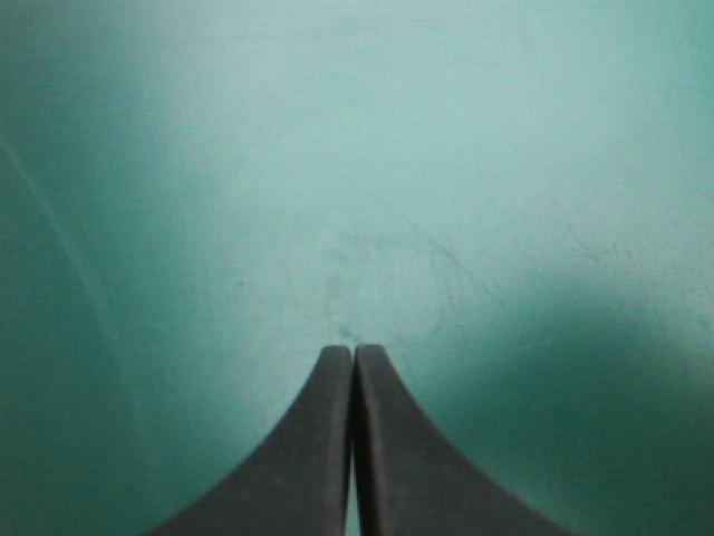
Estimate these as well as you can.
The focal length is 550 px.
The distance between the camera and the point at (679,86) comes out to 47.3 cm.
With the point at (380,354) set to zero depth, the point at (115,481) sits at 17.8 cm.
Of the point at (454,140) and the point at (122,212), the one in front from the camera's view is the point at (122,212).
The distance from the point at (454,140) to the point at (380,354) is 32.5 cm.
The point at (125,235) has a depth from the camera of 33.7 cm.
The camera sees the point at (526,495) at a depth of 32.3 cm.
